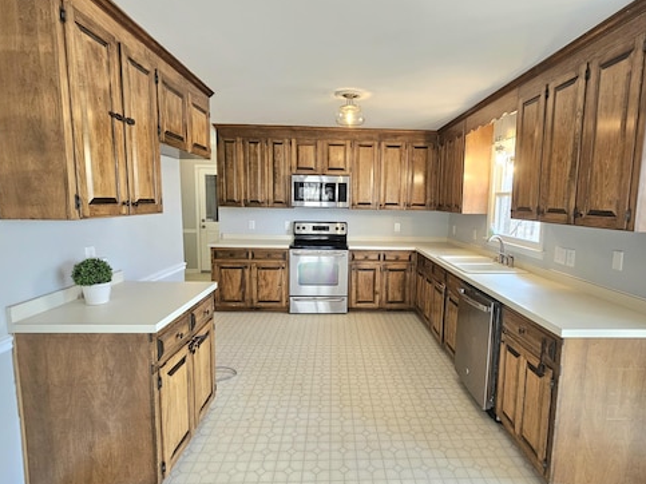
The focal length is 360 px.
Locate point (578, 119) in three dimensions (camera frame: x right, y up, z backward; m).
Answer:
(1.50, 0.72, -2.01)

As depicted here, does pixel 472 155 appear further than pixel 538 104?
Yes

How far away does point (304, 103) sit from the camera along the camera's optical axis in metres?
3.67

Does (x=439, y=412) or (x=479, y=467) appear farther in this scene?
(x=439, y=412)

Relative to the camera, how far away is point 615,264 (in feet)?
6.86

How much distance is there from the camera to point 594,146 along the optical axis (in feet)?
6.20

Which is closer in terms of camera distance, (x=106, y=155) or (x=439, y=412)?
(x=106, y=155)

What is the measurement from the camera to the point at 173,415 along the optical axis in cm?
203

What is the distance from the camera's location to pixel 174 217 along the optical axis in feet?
11.8

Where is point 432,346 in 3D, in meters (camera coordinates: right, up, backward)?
(1.18, -1.11, -3.80)

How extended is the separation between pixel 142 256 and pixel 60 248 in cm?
89

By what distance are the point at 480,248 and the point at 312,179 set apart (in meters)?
2.34

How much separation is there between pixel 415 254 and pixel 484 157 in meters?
1.55

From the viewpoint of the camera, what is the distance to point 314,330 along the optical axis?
4.29 m

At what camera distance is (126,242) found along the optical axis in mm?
2792

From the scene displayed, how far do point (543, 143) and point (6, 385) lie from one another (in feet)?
10.7

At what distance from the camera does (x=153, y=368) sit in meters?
1.83

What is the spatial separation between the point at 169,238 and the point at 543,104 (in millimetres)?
3260

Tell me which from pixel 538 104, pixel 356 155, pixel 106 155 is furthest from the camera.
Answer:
pixel 356 155

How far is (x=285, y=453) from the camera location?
7.35 feet

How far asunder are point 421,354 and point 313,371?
112 centimetres

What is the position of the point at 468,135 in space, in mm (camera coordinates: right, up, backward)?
(1602, 1159, -3841)

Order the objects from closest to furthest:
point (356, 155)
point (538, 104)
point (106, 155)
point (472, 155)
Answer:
point (106, 155), point (538, 104), point (472, 155), point (356, 155)
